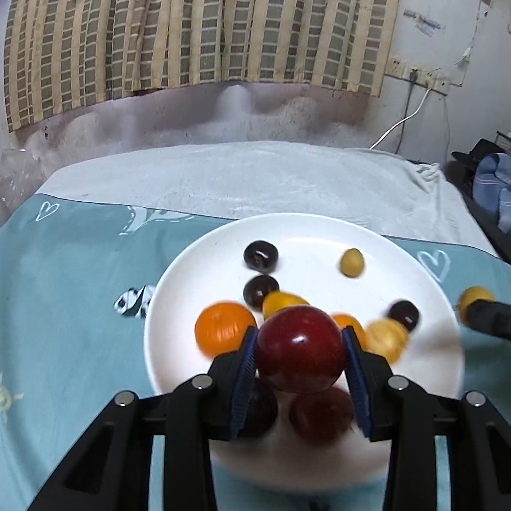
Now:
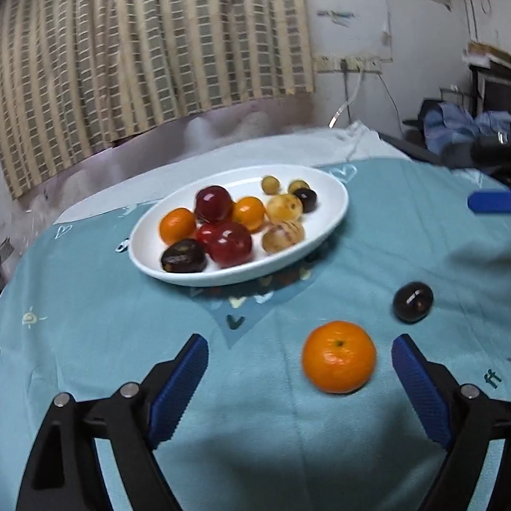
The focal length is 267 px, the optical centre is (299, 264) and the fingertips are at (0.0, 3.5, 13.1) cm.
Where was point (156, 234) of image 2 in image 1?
[188, 330]
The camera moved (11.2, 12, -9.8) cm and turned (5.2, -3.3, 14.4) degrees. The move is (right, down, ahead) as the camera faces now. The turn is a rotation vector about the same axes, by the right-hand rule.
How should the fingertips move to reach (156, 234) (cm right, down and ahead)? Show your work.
Match in image 1: (188, 330)
Lens distortion: large, but it has little effect on this depth
Without the rotation = (188, 330) rotated by (-5.2, 3.3, -14.4) degrees = (225, 379)
Shift in y = 379 - 234 = 145 px
Pixels from centre = 379 - 264 = 115 px
Depth = (focal length * move down - pixels from centre * move ahead) / shift = (267 * 12 - 115 * (-9.8)) / 145 = (3204 - (-1127)) / 145 = 4331 / 145 = 29.9 cm
Right of the camera ≈ -17.9 cm
Down from the camera ≈ -3.8 cm
Offset = (right, down, depth) - fingertips = (-17.9, -3.8, 29.9) - (0.0, 3.5, 13.1) = (-17.9, -7.3, 16.8) cm
Between the fingers? no
